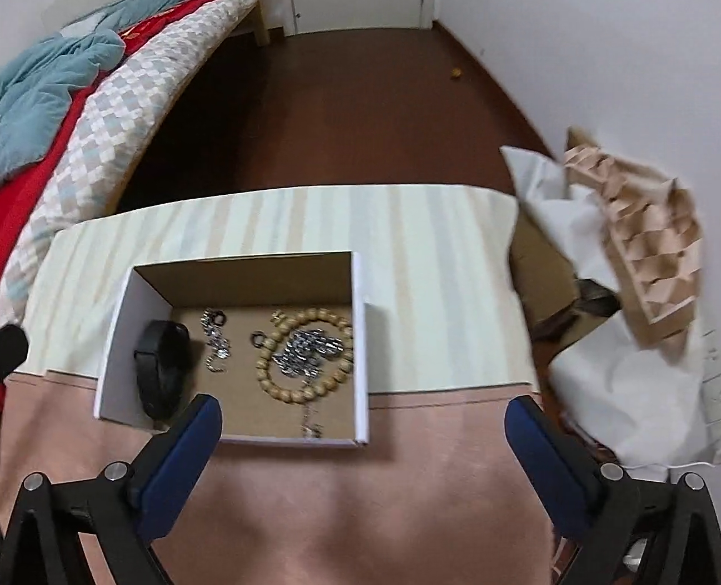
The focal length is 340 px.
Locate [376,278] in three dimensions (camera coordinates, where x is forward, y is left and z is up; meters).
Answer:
(0.295, -0.014, 0.012)

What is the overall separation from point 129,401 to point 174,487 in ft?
0.589

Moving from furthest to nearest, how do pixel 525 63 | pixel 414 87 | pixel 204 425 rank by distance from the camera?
pixel 414 87, pixel 525 63, pixel 204 425

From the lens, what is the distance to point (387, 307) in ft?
0.923

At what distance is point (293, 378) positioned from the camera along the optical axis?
252 millimetres

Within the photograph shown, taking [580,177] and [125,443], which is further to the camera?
[580,177]

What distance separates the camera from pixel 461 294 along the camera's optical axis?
285 millimetres

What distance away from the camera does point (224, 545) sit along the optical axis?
18.9 cm

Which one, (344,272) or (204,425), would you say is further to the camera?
(344,272)

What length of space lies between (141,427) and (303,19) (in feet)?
7.508

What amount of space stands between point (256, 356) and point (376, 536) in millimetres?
166

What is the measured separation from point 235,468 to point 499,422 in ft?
0.662

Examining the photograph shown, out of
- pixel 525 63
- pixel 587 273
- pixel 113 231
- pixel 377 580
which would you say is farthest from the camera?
pixel 525 63

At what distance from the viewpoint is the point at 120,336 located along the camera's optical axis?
204 mm

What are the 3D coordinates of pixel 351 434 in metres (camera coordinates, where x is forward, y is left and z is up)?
(0.231, 0.007, -0.102)

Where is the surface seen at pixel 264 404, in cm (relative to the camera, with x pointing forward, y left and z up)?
(24.3, 7.3, -8.5)

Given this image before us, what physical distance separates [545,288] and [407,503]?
569 millimetres

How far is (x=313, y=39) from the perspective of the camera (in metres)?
1.629

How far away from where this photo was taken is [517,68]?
3.277ft

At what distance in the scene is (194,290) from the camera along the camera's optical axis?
25.6cm

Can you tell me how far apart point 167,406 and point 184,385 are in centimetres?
3.0

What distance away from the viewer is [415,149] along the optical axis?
41.69 inches
